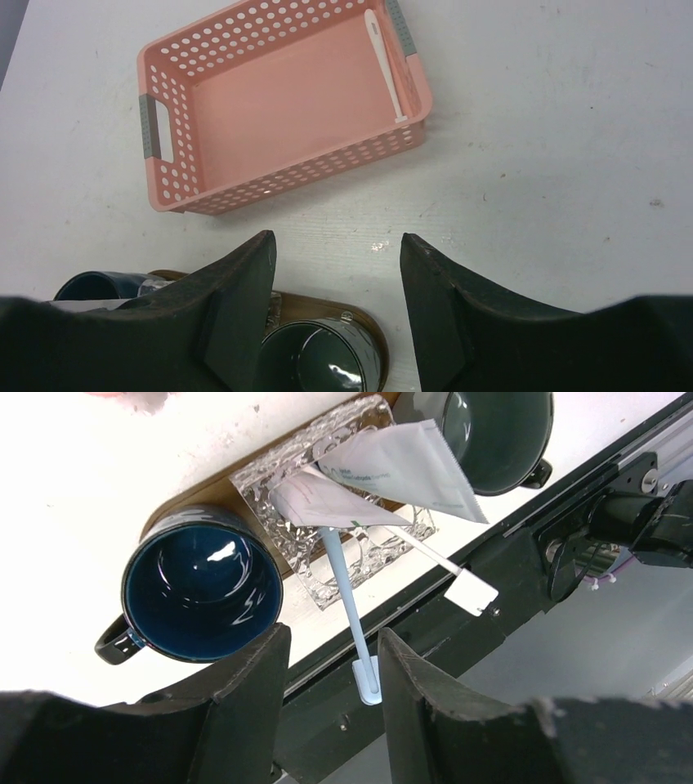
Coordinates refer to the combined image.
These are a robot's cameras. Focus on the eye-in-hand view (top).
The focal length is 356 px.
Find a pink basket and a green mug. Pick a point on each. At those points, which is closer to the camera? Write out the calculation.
Pink basket: pixel (286, 106), depth ~ 44.0 cm
Green mug: pixel (327, 360), depth ~ 33.1 cm
Compare the depths: 33.1 < 44.0
Answer: green mug
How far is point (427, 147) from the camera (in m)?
0.39
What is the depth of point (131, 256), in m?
0.45
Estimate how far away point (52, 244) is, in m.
0.49
